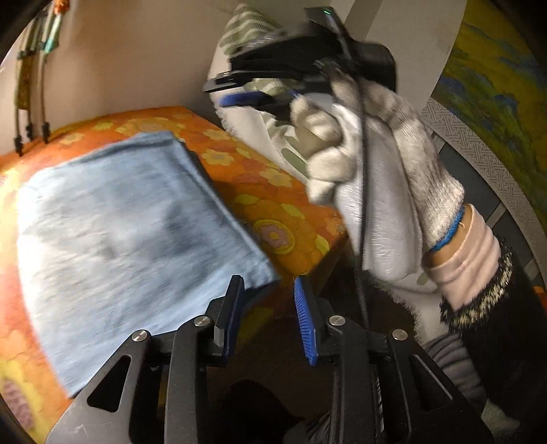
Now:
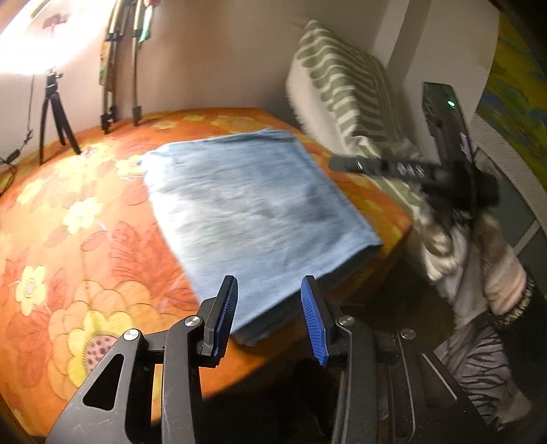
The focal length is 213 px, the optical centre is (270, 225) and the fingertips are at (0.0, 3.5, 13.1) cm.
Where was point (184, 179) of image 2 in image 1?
[39, 217]
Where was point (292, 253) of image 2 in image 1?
[130, 307]
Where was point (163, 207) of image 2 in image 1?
[24, 252]
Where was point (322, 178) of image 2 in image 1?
[194, 189]
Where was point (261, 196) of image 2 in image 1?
[107, 229]
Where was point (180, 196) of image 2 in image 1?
[35, 238]
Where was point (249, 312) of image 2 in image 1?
[75, 382]
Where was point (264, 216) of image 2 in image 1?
[106, 257]
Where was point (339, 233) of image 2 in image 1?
[206, 270]
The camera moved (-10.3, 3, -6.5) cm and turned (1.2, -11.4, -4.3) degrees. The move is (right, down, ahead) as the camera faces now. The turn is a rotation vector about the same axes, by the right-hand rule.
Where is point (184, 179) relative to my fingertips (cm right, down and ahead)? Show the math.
Match in image 1: (39, 217)
Lens distortion: too large to triangulate
Depth by eye ≈ 21.5 cm
Right of the camera ≈ -9.3 cm
Down from the camera ≈ -5.0 cm
Offset = (right, down, depth) - fingertips = (-9.3, -5.0, 21.5) - (0.0, 3.5, 13.1) = (-9.3, -8.5, 8.4) cm
Between the fingers? no
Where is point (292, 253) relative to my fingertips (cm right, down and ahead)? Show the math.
Match in image 1: (130, 307)
Lens distortion: too large to triangulate
Depth by eye ≈ 20.5 cm
Right of the camera = (x - centre x) × depth / focal length = (292 - 270) × 20.5 / 213 = 2.1 cm
Down from the camera = (y - centre y) × depth / focal length = (253 - 225) × 20.5 / 213 = 2.7 cm
Offset = (right, down, depth) - fingertips = (2.1, 2.7, 20.5) - (0.0, 3.5, 13.1) = (2.1, -0.8, 7.4) cm
Between the fingers? no
